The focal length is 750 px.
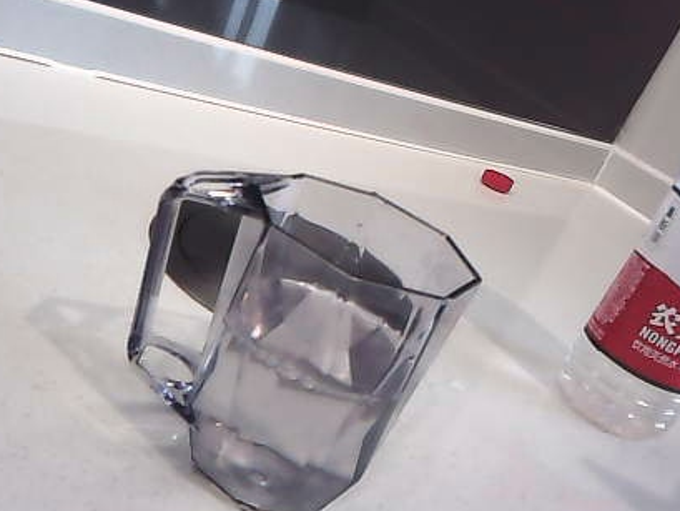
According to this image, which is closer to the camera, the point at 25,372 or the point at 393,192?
the point at 25,372

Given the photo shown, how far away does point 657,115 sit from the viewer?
985 millimetres

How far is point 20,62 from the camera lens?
59.6 centimetres

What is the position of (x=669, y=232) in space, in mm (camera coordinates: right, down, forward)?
(167, -12, 400)

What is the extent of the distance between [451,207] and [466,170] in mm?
151

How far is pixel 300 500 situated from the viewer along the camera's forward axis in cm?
26.6

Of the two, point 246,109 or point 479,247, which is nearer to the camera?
point 479,247

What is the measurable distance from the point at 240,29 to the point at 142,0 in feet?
0.32

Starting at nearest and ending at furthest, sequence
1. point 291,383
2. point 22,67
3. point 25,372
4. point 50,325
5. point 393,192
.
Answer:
point 291,383
point 25,372
point 50,325
point 22,67
point 393,192

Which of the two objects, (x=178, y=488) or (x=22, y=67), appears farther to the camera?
(x=22, y=67)

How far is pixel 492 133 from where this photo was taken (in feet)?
2.93

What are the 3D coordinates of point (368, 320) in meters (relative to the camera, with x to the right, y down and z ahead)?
(0.008, 0.019, 0.226)

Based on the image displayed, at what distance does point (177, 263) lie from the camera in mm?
399

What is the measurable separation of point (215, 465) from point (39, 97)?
0.38 m

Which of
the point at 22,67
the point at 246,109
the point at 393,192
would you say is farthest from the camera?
the point at 246,109

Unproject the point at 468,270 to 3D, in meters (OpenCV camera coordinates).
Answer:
(0.042, 0.005, 0.254)

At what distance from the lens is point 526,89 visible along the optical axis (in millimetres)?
905

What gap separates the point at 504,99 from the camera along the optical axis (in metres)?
0.90

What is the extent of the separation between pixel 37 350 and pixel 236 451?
0.10m

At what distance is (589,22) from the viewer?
891 millimetres

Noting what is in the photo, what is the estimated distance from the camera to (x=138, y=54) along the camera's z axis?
2.139ft

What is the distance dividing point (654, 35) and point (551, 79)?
146mm

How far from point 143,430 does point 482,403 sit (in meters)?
0.19
